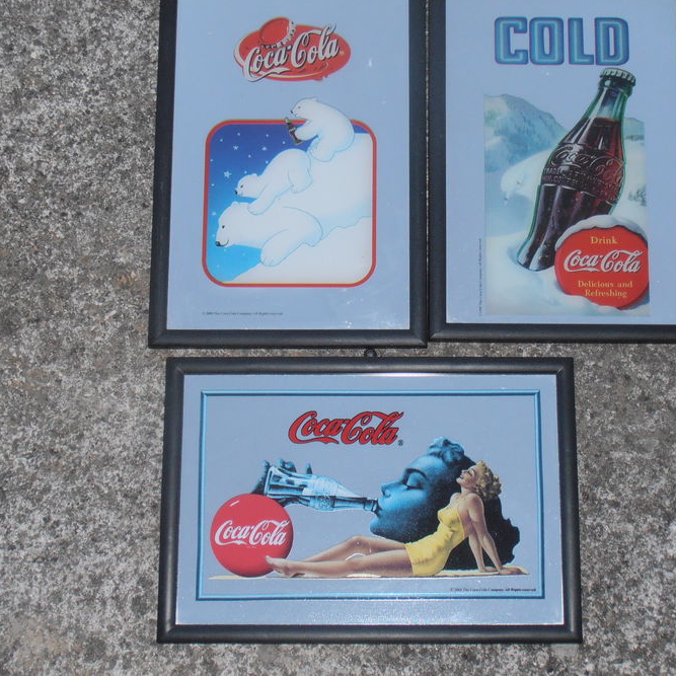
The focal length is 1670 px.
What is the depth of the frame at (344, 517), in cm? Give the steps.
Edge pixels: (161, 498), (578, 498)
Actual size ≈ 32.1 cm
Apparent size = 578 − 161 = 417 px
Distance from the camera = focal length × actual size ÷ apparent size = 1670 × 32.1 ÷ 417 = 128.6 cm
